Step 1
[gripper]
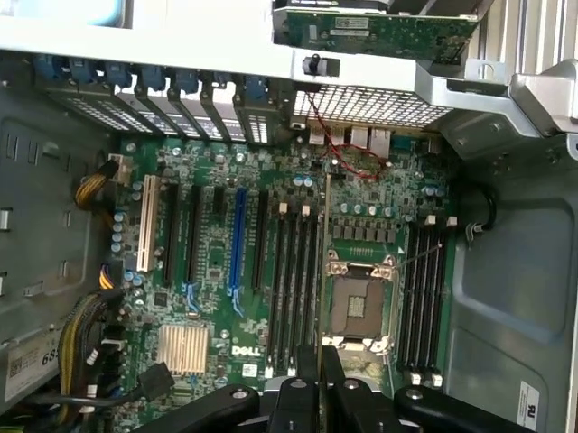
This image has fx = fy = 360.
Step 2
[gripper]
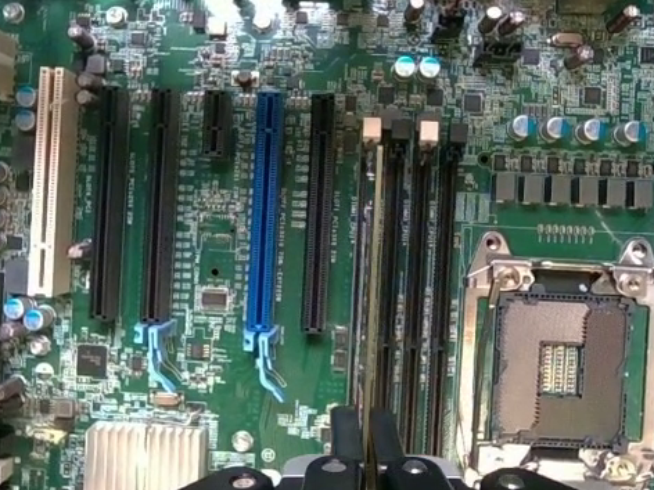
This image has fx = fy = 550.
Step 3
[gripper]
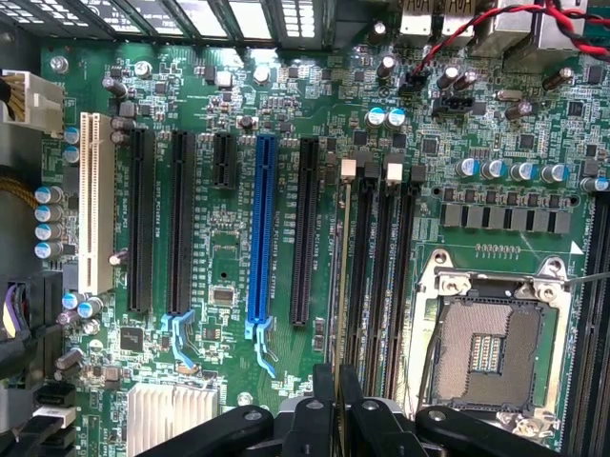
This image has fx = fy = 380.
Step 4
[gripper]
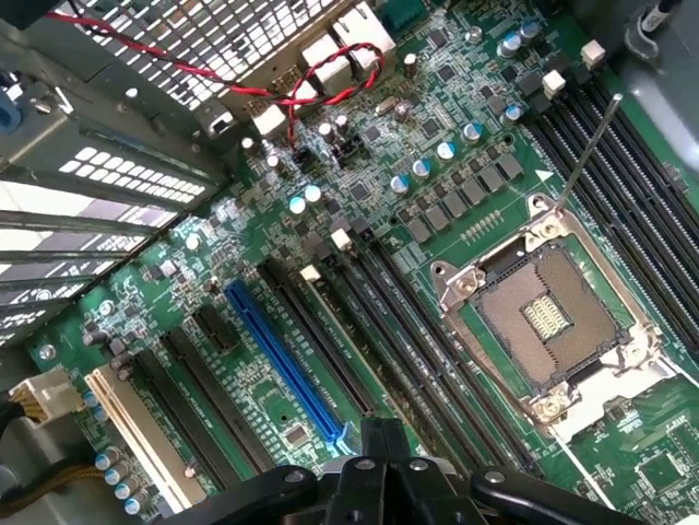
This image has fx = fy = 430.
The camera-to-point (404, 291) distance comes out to 20.7 centimetres.
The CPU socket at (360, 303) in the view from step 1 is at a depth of 33.9 centimetres.
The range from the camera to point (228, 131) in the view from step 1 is 30.0 centimetres.
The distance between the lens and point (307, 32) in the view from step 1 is 29.8 centimetres.
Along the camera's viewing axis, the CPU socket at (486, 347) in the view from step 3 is 18.9 centimetres out.
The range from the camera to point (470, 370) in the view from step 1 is 30.4 centimetres.
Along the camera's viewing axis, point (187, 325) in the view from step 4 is 22.3 centimetres out.
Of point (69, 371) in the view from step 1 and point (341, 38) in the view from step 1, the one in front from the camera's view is point (69, 371) in the view from step 1.
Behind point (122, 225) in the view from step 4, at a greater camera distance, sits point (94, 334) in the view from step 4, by 3.2 centimetres.
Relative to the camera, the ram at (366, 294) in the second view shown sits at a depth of 21.4 centimetres.
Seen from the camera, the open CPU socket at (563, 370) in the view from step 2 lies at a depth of 21.5 centimetres.
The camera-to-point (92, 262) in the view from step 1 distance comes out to 30.9 centimetres.
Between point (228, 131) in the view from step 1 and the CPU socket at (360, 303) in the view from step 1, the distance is 19.9 centimetres.
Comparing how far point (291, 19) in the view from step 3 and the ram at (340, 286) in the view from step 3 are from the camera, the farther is the ram at (340, 286) in the view from step 3.
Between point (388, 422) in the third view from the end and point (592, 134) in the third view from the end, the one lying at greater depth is point (592, 134) in the third view from the end.
